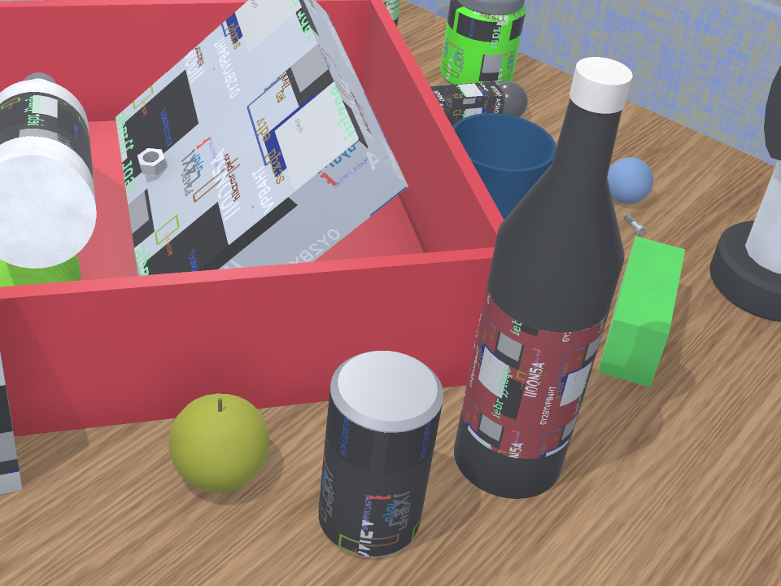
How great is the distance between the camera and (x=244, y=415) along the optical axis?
708 millimetres

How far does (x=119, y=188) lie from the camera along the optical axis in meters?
0.97

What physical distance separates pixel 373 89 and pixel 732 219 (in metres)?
0.36

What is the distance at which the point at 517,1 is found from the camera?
1.11 meters

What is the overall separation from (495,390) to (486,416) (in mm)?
25

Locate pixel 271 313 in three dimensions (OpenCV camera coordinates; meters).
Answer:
(-0.078, 0.014, 0.737)

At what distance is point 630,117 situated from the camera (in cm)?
116.6

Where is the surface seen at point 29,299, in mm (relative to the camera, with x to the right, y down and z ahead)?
(-219, 4, 680)

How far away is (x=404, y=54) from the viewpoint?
967 millimetres

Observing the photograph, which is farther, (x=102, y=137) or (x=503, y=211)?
(x=102, y=137)

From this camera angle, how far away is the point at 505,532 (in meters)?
0.73

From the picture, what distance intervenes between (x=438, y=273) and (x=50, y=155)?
0.855 ft

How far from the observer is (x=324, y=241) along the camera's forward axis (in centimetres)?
78.9

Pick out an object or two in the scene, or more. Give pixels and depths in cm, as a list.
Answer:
- can [378, 452]: 63.7 cm
- nut [150, 157]: 88.0 cm

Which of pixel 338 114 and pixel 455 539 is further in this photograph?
pixel 338 114

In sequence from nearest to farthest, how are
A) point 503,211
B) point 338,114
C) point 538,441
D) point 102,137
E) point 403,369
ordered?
point 403,369 < point 538,441 < point 338,114 < point 503,211 < point 102,137

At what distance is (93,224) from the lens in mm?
719

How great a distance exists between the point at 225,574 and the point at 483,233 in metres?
0.30
